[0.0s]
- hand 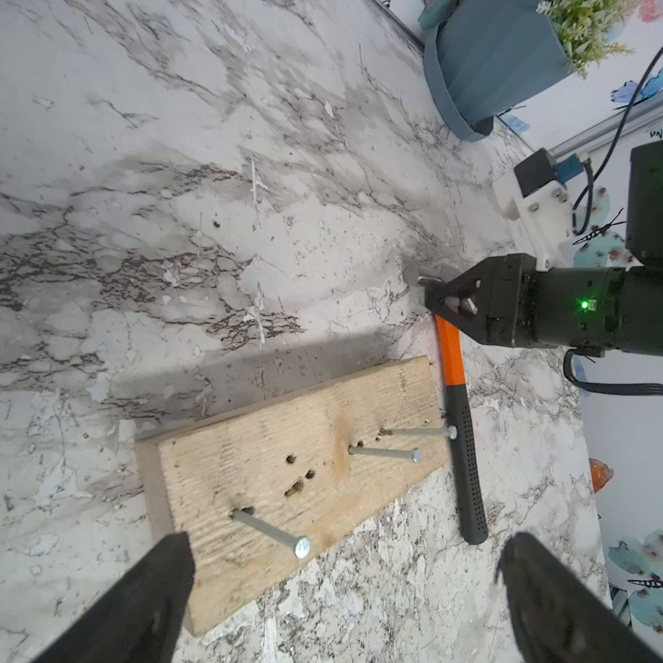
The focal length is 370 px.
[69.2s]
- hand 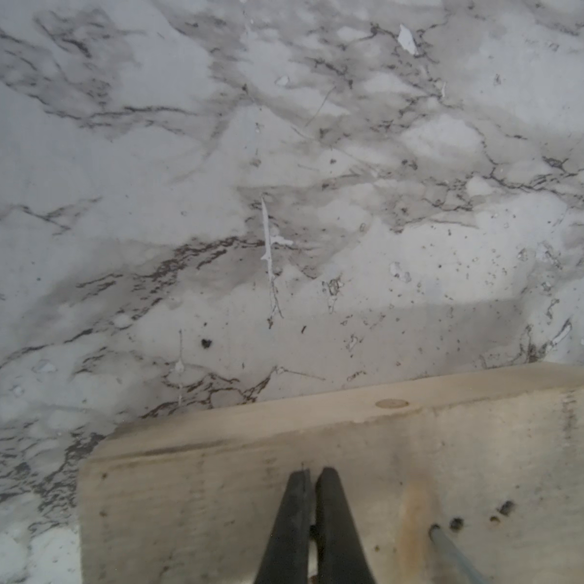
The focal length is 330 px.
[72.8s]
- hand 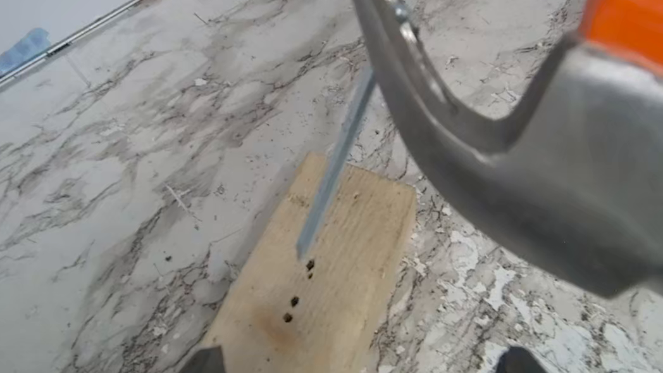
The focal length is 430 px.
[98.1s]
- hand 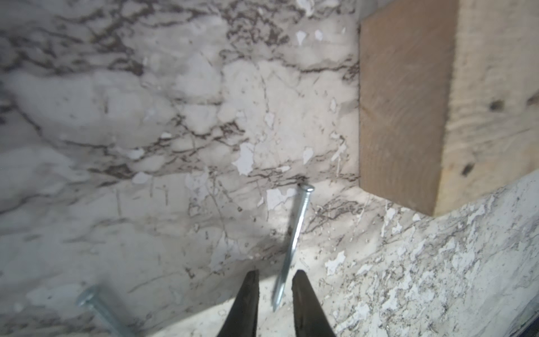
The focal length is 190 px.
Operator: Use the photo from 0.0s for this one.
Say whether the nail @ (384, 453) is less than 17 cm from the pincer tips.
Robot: yes
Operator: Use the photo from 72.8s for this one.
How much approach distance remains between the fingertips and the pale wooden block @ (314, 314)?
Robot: 10.3 cm
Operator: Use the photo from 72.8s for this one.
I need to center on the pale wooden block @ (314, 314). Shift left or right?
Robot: left
